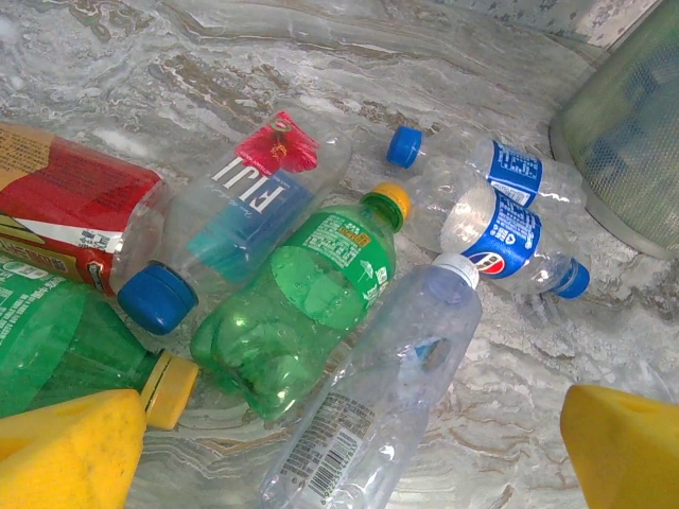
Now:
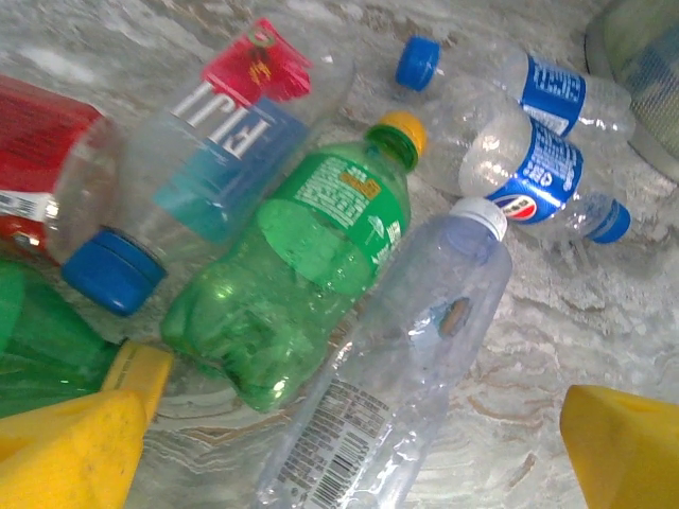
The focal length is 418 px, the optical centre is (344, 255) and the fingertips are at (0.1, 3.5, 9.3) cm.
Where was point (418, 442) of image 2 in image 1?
[400, 447]
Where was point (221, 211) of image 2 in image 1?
[245, 253]
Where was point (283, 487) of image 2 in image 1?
[285, 478]
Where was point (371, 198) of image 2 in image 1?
[363, 246]
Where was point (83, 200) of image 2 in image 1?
[138, 242]
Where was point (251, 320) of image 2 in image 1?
[264, 337]
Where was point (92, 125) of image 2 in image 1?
[154, 185]
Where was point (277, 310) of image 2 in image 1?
[285, 330]
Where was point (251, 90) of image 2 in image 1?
[272, 163]
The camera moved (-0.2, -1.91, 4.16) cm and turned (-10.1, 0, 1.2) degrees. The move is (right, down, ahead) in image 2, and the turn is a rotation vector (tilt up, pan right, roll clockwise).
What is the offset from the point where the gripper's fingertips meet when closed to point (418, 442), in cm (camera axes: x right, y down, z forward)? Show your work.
Same point in image 1: (400, 447)
Lens distortion: small
With the camera's turn undone = (400, 447) rotated by (10.1, 0, -1.2) degrees = (400, 363)
Shift in y = 363 - 442 = -79 px
Pixels from centre = 363 - 255 = 108 px
Depth = (focal length × move down - pixels from centre × move ahead) / shift = (418 × (-1.91) - 108 × 4.16) / (-79) = (-798.38 - 449.28) / (-79) = -1247.66 / (-79) = 15.8 cm
Right of the camera = (x - centre x) × depth / focal length = (418 - 344) × 15.8 / 418 = 2.8 cm
Down from the camera = (y - centre y) × depth / focal length = (442 - 255) × 15.8 / 418 = 7.1 cm
Offset = (right, down, depth) - fingertips = (2.8, 7.1, 15.8) - (0.1, 3.5, 9.3) = (2.7, 3.6, 6.5) cm
Between the fingers? no
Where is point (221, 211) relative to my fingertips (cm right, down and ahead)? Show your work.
Same point in image 1: (245, 253)
Lens distortion: small
With the camera's turn undone = (245, 253) rotated by (10.1, 0, -1.2) degrees = (243, 181)
Shift in y = 181 - 211 = -30 px
Pixels from centre = 181 - 255 = -74 px
Depth = (focal length × move down - pixels from centre × move ahead) / shift = (418 × (-1.91) - (-74) × 4.16) / (-30) = (-798.38 - (-307.84)) / (-30) = -490.54 / (-30) = 16.4 cm
Right of the camera = (x - centre x) × depth / focal length = (221 - 344) × 16.4 / 418 = -4.8 cm
Down from the camera = (y - centre y) × depth / focal length = (211 - 255) × 16.4 / 418 = -1.7 cm
Offset = (right, down, depth) - fingertips = (-4.8, -1.7, 16.4) - (0.1, 3.5, 9.3) = (-4.9, -5.2, 7.1) cm
Between the fingers? no
